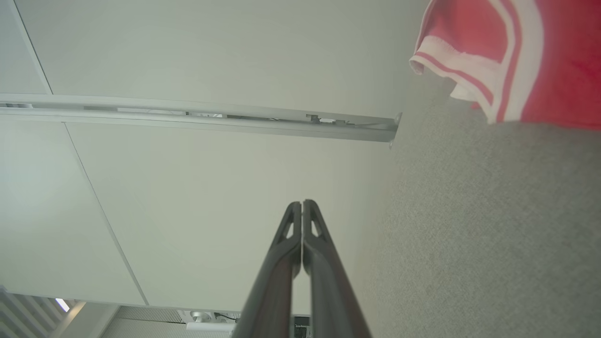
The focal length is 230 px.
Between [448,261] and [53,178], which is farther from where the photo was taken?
[53,178]

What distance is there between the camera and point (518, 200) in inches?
5.96

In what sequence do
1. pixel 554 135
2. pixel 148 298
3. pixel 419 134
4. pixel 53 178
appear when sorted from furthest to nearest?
pixel 148 298 > pixel 53 178 > pixel 419 134 > pixel 554 135

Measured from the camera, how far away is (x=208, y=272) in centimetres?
84.4

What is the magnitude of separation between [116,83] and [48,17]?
0.678ft

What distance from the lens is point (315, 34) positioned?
1.757 ft

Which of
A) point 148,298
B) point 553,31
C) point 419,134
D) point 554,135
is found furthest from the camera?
point 148,298

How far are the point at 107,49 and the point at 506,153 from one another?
0.78 m

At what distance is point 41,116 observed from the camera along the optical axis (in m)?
0.58

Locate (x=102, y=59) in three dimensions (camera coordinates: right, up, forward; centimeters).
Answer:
(-49.2, 27.0, 55.8)

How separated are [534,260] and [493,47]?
0.13 metres

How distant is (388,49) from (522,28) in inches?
20.31

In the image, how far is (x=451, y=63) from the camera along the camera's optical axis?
0.532 feet

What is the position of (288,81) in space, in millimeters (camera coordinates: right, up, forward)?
(-29, 216, 583)

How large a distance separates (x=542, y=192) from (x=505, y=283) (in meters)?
0.07

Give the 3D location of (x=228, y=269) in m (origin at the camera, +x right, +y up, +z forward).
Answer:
(-0.261, -0.374, 0.849)

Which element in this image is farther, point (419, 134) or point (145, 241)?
point (145, 241)

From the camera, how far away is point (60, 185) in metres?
0.68

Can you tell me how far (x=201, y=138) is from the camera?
624 mm

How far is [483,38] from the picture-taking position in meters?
0.13

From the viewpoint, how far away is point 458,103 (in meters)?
0.22

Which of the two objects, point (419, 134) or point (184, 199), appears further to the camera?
point (184, 199)

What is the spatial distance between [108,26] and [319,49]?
19.74 inches
